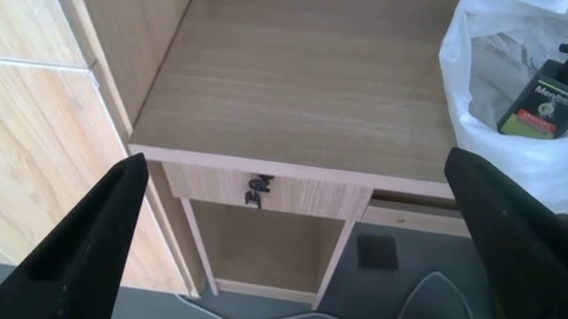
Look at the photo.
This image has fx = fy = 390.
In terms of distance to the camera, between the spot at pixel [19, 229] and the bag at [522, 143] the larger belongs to the spot at pixel [19, 229].
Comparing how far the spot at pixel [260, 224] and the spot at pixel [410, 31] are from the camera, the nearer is the spot at pixel [410, 31].
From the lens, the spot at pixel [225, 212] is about 40.8in away.
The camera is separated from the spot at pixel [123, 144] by 19.3in.
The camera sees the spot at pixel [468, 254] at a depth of 47.1in.
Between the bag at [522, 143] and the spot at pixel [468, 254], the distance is 35.8in.
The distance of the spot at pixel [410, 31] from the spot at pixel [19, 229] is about 32.9in.
